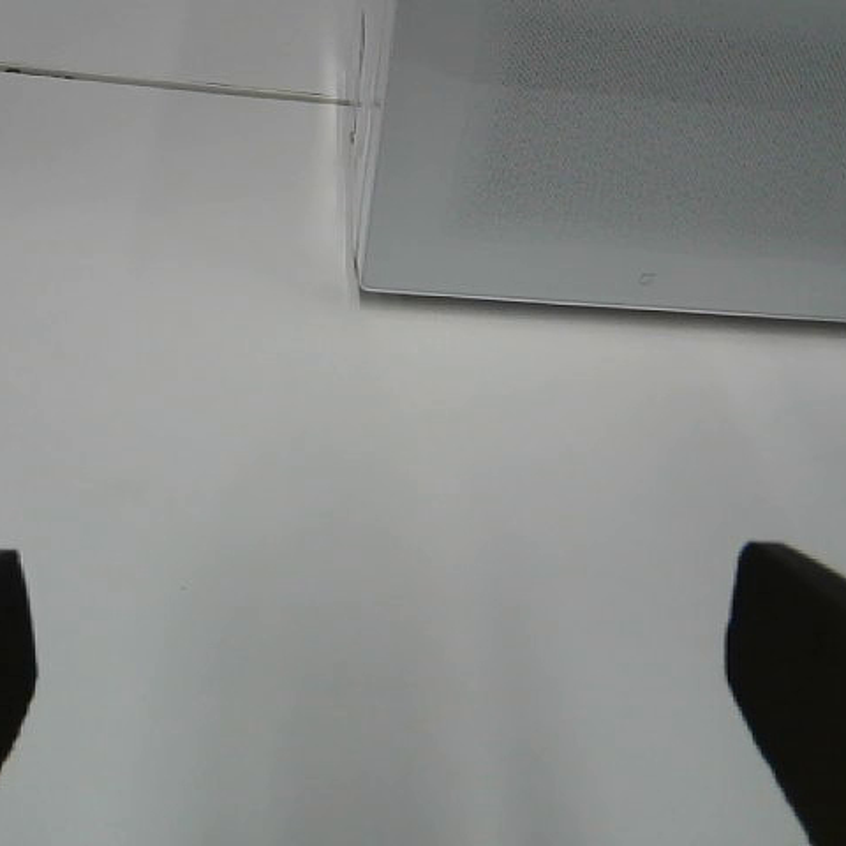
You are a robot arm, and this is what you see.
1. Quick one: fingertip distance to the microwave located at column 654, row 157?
The microwave located at column 654, row 157 sits 39.1 centimetres from the gripper's fingertips.
